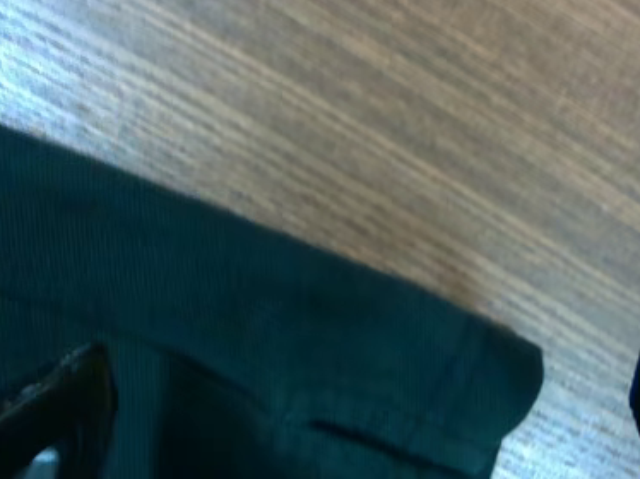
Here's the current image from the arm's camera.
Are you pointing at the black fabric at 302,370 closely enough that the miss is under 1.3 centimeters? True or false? False
